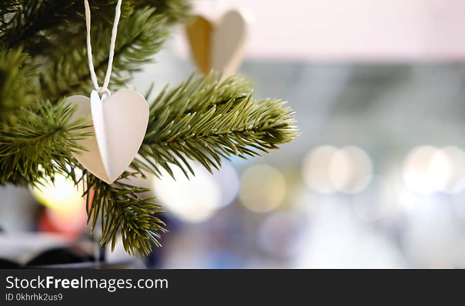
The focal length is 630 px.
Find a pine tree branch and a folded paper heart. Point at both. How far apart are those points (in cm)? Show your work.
Pine tree branch: pixel (211, 126), depth ≈ 34.9 cm
Folded paper heart: pixel (110, 131), depth ≈ 35.8 cm
Difference across the image ≈ 5.8 cm
Depth difference = 35.8 - 34.9 = 0.9 cm
Distance = √(difference across the image² + depth difference²) = √(5.8² + 0.9²) = 5.9 cm
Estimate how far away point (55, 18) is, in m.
0.39
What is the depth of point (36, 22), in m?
0.39
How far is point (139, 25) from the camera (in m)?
0.41
